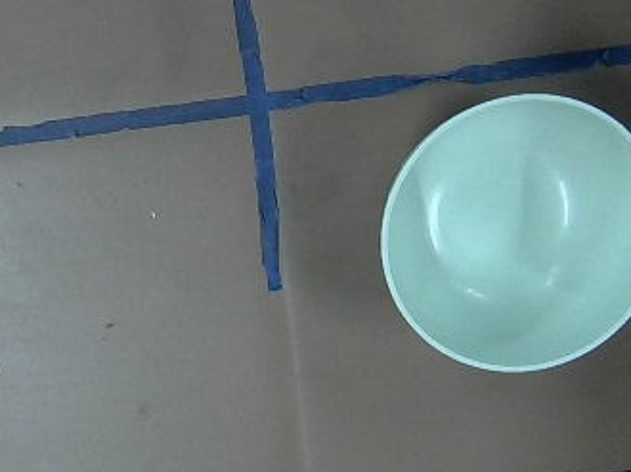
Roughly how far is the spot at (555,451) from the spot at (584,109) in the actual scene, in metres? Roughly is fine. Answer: about 0.21 m
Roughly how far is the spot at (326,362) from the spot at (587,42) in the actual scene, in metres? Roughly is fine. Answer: about 0.22 m
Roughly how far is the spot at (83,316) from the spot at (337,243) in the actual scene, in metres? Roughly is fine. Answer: about 0.14 m
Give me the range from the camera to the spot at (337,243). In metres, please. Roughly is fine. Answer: about 0.47 m
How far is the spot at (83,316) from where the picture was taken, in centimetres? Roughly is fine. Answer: about 47 cm
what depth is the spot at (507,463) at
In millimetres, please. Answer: about 515 mm
